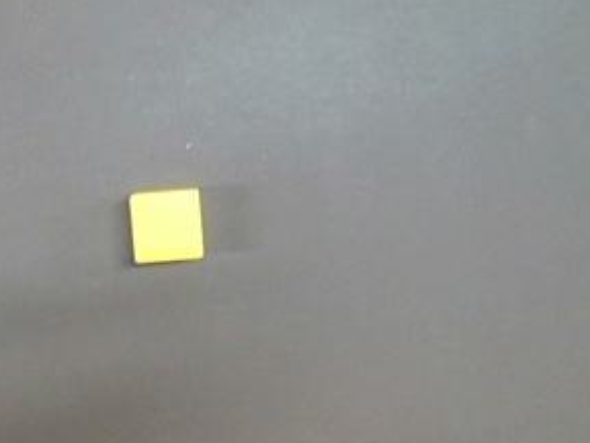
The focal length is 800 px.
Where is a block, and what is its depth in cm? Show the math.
Pixel: (166, 216)
Edges: (133, 229), (202, 223)
Size in pixels = sqrt((202 - 133)**2 + (229 - 223)**2) = 69 px
Real size ~ 5.0 cm
Depth = focal length * real size / size in pixels = 800 * 5.0 / 69 = 58.0 cm
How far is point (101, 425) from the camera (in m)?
0.648
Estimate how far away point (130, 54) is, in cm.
59.1
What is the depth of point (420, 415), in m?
0.646
